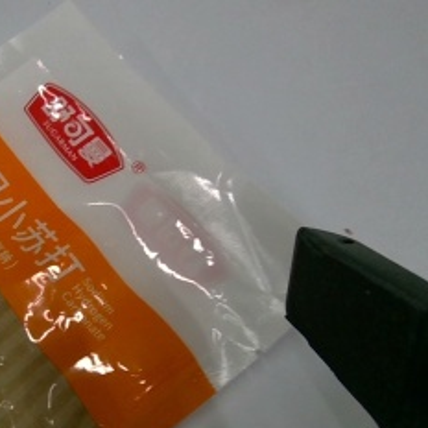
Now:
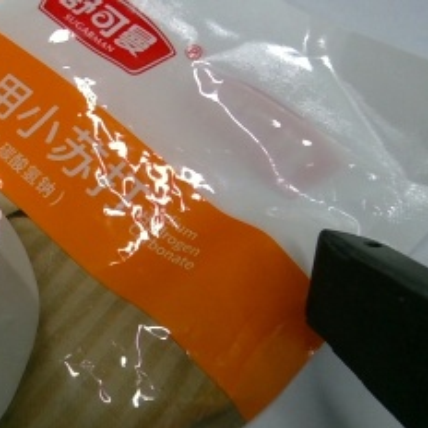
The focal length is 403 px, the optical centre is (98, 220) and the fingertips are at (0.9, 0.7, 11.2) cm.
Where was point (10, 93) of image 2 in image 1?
out of view
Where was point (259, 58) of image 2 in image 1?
[185, 182]
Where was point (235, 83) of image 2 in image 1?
[164, 198]
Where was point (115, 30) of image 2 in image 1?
[80, 140]
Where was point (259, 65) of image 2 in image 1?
[184, 188]
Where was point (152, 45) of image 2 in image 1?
[106, 157]
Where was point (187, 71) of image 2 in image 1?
[130, 182]
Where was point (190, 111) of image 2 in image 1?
[127, 214]
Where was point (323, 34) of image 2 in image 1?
[231, 177]
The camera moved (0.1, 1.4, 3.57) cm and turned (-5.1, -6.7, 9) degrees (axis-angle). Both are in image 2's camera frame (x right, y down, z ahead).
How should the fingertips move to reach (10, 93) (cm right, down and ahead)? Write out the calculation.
In image 1: out of view, so can't triangulate
Depth ~ 12.7 cm
Right of the camera = (x - centre x) * depth / focal length = (10 - 98) * 12.7 / 403 = -2.8 cm
Down from the camera = (y - centre y) * depth / focal length = (93 - 220) * 12.7 / 403 = -4.0 cm
From the fingertips = (right, down, depth) - fingertips = (-2.8, -4.0, 12.7) - (0.9, 0.7, 11.2) = (-3.7, -4.7, 1.5) cm
Would the fingertips close on that exact spot? no
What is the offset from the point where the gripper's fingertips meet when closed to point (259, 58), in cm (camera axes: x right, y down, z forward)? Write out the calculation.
In image 1: (185, 182)
Lens distortion: small
Corrected for the turn = (185, 182) rotated by (5.1, 6.7, -9) degrees = (227, 126)
Parallax in y = 126 - 58 = 68 px
Pixels from centre = 126 - 220 = -94 px
Depth = (focal length * move down - pixels from centre * move ahead) / parallax = (403 * 1.4 - (-94) * 3.57) / 68 = (564.2 - (-335.58)) / 68 = 899.78 / 68 = 13.2 cm
Right of the camera = (x - centre x) * depth / focal length = (259 - 98) * 13.2 / 403 = 5.3 cm
Down from the camera = (y - centre y) * depth / focal length = (58 - 220) * 13.2 / 403 = -5.3 cm
From the fingertips = (right, down, depth) - fingertips = (5.3, -5.3, 13.2) - (0.9, 0.7, 11.2) = (4.4, -6.0, 2.0) cm
Would the fingertips close on that exact spot? no
